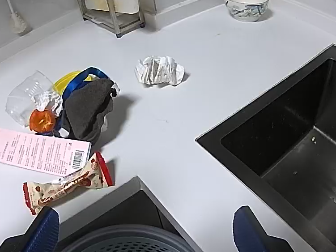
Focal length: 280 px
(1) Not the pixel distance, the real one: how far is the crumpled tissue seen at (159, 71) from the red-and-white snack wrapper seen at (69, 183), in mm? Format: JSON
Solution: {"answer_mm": 246}
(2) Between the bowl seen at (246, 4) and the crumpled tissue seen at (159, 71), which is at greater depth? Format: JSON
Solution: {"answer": "bowl"}
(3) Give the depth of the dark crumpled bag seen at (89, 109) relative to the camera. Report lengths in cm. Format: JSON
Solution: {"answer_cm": 38.4}
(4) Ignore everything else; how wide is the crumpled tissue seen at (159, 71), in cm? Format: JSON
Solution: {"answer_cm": 5.3}
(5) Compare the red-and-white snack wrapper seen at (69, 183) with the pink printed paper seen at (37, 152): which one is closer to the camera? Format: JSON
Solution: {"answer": "red-and-white snack wrapper"}
